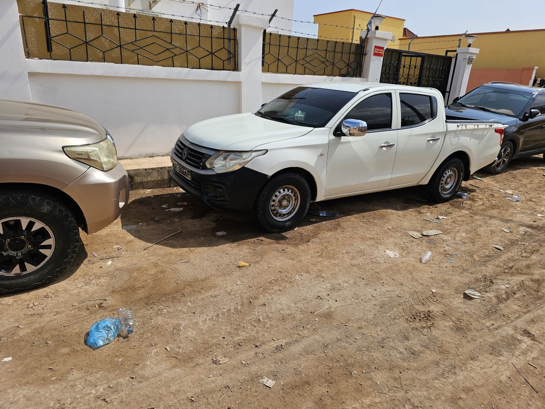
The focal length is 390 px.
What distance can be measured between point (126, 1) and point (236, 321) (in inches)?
385

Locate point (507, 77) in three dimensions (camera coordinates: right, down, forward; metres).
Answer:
(12.57, -6.83, 21.09)

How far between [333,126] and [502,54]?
23.4 metres

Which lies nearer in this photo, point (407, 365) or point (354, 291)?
point (407, 365)

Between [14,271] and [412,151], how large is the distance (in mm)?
4967

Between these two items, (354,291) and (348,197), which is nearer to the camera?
(354,291)

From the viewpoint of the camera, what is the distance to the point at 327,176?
496 centimetres

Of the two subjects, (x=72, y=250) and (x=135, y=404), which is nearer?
(x=135, y=404)

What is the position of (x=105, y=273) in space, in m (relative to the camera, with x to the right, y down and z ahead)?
(-1.60, 0.66, 3.77)

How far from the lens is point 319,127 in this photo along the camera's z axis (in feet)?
16.1

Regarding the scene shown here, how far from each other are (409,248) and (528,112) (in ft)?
20.1

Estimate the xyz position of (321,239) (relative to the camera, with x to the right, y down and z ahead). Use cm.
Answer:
(60, 43, 487)

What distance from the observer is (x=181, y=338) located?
2.98 metres

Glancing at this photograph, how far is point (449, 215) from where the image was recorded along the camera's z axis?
611 centimetres

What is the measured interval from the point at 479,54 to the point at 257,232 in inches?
973

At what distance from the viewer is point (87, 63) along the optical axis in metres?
6.17

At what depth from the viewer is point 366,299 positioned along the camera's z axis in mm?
3676

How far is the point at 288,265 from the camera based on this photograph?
13.7 ft

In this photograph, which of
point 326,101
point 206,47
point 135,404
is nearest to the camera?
point 135,404

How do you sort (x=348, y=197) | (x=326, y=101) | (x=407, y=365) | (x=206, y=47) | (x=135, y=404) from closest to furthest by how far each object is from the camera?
1. (x=135, y=404)
2. (x=407, y=365)
3. (x=326, y=101)
4. (x=348, y=197)
5. (x=206, y=47)

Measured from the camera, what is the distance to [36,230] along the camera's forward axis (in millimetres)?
3254

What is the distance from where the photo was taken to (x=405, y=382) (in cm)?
272

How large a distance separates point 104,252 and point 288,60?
6.23 m
